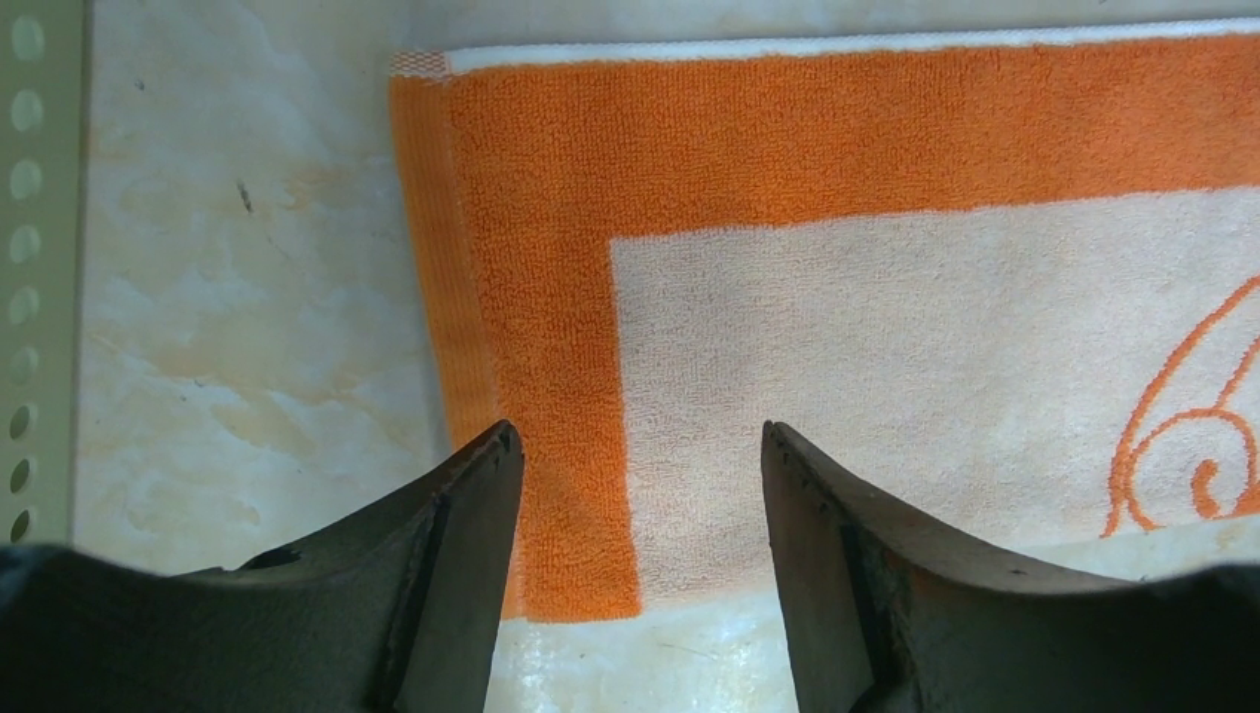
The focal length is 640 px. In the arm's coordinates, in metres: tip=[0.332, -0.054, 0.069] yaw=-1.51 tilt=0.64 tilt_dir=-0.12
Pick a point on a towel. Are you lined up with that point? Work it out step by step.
Towel: pixel (890, 241)
Spot straight below the gripper: (617, 377)
Offset right in the image ≈ 0.088 m
Offset up in the image ≈ 0.042 m
Image right, in the arm's axes = (cos(yaw), sin(yaw)) = (cos(-1.51), sin(-1.51)) = (0.061, -0.998)
Image up, in the arm's axes = (-sin(yaw), cos(yaw)) = (0.998, 0.061)
Move = offset right × image right + offset up × image up = 0.088 × (0.061, -0.998) + 0.042 × (0.998, 0.061) = (0.047, -0.085) m
New position = tip + move = (0.332, -0.054) + (0.047, -0.085) = (0.379, -0.139) m
Distance to move = √(0.047² + (-0.085)²) = 0.097 m
Lined up (within 0.02 m)? 0.097 ≥ 0.02, so no
